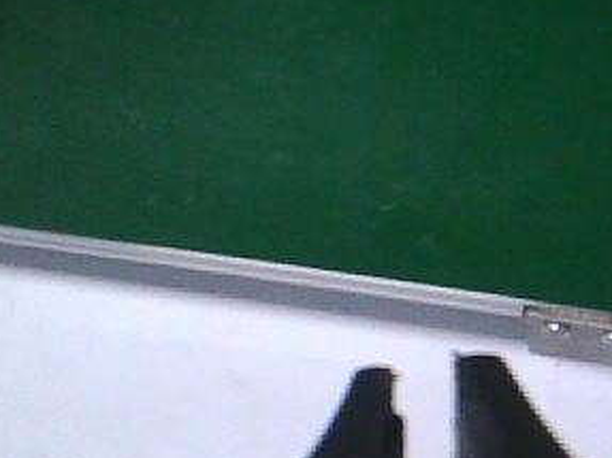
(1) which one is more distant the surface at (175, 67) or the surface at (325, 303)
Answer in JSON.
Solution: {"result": "surface at (325, 303)"}
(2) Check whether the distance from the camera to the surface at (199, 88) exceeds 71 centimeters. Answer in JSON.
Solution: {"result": false}
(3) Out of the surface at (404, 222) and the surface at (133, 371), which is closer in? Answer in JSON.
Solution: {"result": "surface at (404, 222)"}
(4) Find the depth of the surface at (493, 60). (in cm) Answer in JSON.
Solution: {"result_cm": 28.6}
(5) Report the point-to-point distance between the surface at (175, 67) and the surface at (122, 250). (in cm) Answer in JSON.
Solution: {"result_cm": 5.4}
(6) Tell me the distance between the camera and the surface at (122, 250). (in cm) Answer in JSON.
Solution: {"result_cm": 29.9}
